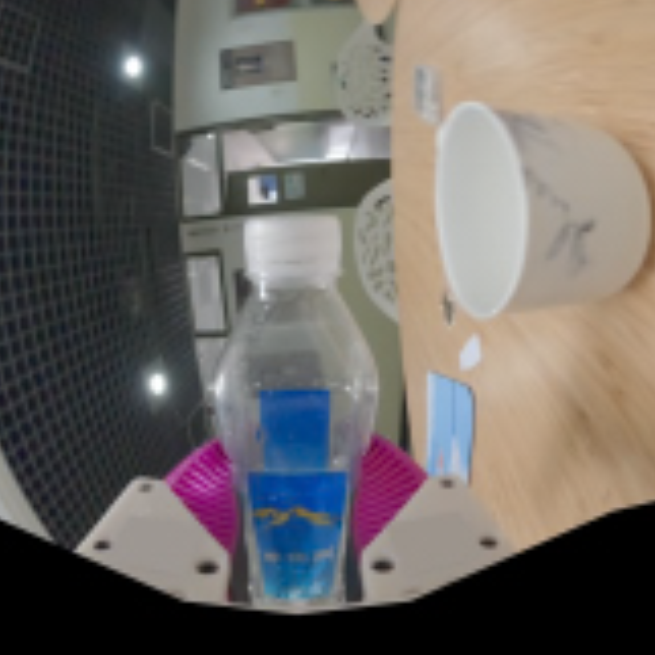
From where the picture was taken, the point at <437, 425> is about 0.57 metres away.
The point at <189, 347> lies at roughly 3.93 metres from the camera.
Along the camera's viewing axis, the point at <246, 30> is 3.27 metres out.
